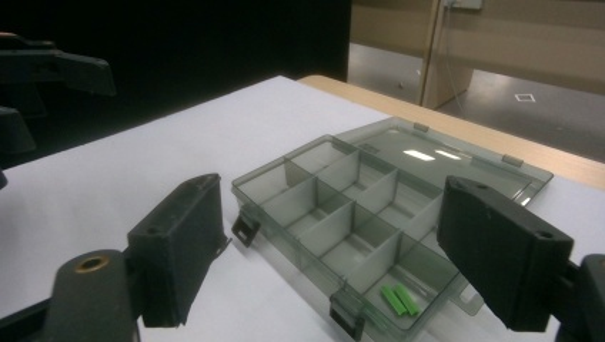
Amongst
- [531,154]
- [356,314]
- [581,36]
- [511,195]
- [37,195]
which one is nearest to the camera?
[356,314]

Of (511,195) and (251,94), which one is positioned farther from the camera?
(251,94)

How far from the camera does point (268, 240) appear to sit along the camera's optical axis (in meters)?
0.276

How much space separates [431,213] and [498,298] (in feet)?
0.635

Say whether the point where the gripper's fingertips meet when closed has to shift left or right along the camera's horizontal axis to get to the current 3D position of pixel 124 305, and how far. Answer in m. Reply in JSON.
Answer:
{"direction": "left", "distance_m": 0.037}

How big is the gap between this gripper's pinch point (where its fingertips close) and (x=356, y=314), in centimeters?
11.4

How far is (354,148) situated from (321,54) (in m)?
1.073

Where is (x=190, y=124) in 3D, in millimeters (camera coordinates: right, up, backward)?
(-172, 73, -481)

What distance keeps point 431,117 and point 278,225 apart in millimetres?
358

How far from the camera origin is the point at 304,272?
24.2 cm

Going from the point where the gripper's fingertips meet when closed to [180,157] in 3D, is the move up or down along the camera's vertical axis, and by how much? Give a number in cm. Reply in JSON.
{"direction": "up", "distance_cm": 2.7}

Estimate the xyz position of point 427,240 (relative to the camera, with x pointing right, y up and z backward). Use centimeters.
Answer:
(11.0, -6.0, -26.9)

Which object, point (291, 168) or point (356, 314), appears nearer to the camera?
point (356, 314)

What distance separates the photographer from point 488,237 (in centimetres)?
7.7

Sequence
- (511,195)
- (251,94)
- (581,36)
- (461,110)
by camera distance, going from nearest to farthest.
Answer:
(511,195)
(251,94)
(581,36)
(461,110)

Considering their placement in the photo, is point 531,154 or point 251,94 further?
point 251,94

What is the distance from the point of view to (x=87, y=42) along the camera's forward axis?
682 mm

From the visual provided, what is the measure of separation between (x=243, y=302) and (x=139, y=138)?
1.078 feet

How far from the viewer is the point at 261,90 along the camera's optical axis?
22.40 inches

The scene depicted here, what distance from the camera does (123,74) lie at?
752 millimetres

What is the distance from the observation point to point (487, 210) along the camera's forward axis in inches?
3.06

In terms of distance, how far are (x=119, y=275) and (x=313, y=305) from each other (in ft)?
0.640

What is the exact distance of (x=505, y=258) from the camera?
72 millimetres

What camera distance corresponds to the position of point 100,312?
0.048 m

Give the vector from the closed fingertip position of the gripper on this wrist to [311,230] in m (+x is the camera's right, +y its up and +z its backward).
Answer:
(-0.001, -0.036, -0.122)

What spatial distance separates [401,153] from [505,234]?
1.016 ft

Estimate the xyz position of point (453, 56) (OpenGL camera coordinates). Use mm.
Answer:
(717, 547, -1454)
